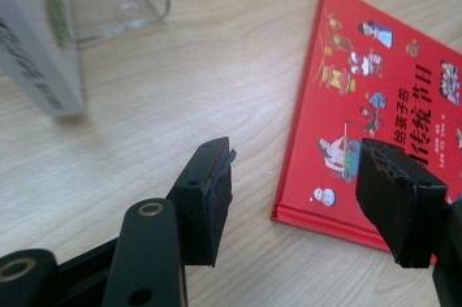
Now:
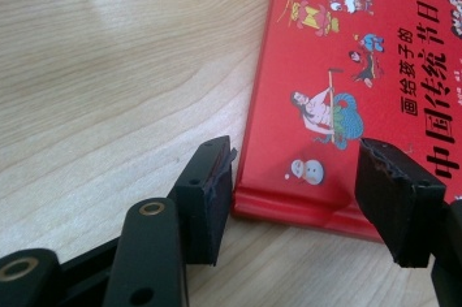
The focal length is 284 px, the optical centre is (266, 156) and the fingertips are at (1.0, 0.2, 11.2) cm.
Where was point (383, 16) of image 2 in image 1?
[389, 78]
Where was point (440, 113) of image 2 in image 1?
[420, 158]
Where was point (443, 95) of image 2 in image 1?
[424, 144]
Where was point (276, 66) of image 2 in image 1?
[309, 119]
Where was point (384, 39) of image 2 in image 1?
[387, 97]
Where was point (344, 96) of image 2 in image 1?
[353, 143]
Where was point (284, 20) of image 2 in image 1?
[317, 81]
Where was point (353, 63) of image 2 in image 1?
[362, 116]
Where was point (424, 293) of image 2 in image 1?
[391, 282]
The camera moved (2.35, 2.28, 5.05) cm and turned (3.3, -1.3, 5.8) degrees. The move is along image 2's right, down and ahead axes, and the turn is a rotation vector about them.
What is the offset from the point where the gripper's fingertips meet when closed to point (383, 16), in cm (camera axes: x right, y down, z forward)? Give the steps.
In image 1: (389, 78)
Lens distortion: small
Without the rotation = (389, 78) rotated by (-3.3, 1.3, -5.8) degrees = (387, 82)
Disparity in y = 82 - 16 = 66 px
Pixels from centre = 82 - 156 = -74 px
Depth = (focal length × move down - pixels from centre × move ahead) / disparity = (284 × 2.28 - (-74) × 5.05) / 66 = (647.52 - (-373.7)) / 66 = 1021.22 / 66 = 15.5 cm
Right of the camera = (x - centre x) × depth / focal length = (383 - 266) × 15.5 / 284 = 6.4 cm
Down from the camera = (y - centre y) × depth / focal length = (16 - 156) × 15.5 / 284 = -7.6 cm
Offset = (right, down, depth) - fingertips = (6.4, -7.6, 15.5) - (1.0, 0.2, 11.2) = (5.4, -7.8, 4.3) cm
Between the fingers? no
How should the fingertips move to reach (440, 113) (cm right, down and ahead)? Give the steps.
In image 1: (420, 158)
Lens distortion: small
Without the rotation = (420, 158) rotated by (-3.3, 1.3, -5.8) degrees = (429, 158)
Disparity in y = 158 - 113 = 45 px
Pixels from centre = 158 - 156 = 2 px
Depth = (focal length × move down - pixels from centre × move ahead) / disparity = (284 × 2.28 - 2 × 5.05) / 45 = (647.52 - 10.1) / 45 = 637.42 / 45 = 14.2 cm
Right of the camera = (x - centre x) × depth / focal length = (440 - 266) × 14.2 / 284 = 8.7 cm
Down from the camera = (y - centre y) × depth / focal length = (113 - 156) × 14.2 / 284 = -2.1 cm
Offset = (right, down, depth) - fingertips = (8.7, -2.1, 14.2) - (1.0, 0.2, 11.2) = (7.7, -2.3, 3.0) cm
Between the fingers? no
